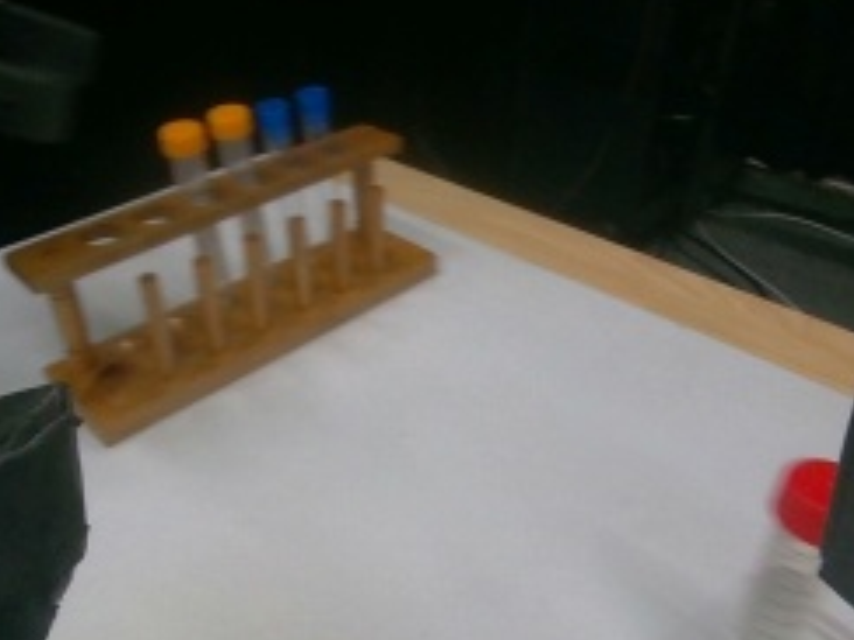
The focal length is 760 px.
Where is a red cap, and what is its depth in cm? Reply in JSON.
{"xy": [803, 494], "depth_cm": 17.3}
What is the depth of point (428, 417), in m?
0.39
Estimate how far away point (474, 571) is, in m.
0.31
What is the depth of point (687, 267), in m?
1.70
